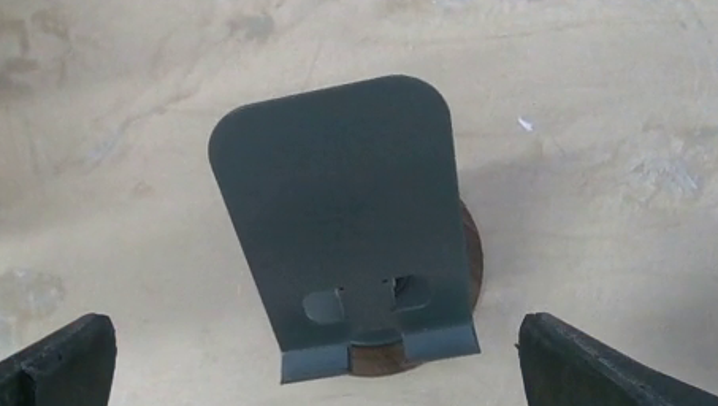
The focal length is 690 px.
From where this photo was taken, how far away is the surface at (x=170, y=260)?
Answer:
30.0 cm
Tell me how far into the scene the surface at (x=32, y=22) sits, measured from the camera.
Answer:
34.5 cm
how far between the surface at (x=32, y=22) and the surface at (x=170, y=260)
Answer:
14.9 cm
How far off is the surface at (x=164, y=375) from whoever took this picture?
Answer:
28.4 cm
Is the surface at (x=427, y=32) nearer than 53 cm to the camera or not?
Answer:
yes
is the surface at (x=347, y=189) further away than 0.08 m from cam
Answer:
yes
